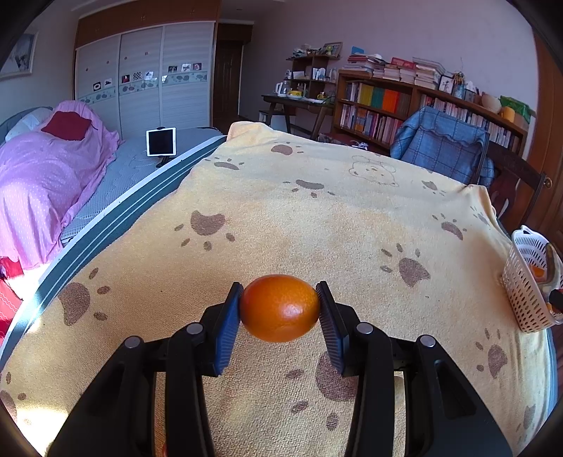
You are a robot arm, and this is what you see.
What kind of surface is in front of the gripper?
It is a table covered with a beige cloth that has a brown paw print pattern.
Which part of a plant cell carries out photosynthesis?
The chloroplast
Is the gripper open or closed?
Partly open
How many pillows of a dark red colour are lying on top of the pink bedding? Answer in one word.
One
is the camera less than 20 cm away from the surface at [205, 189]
nope
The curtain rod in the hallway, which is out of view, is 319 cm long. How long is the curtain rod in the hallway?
The curtain rod in the hallway is 319 cm long.
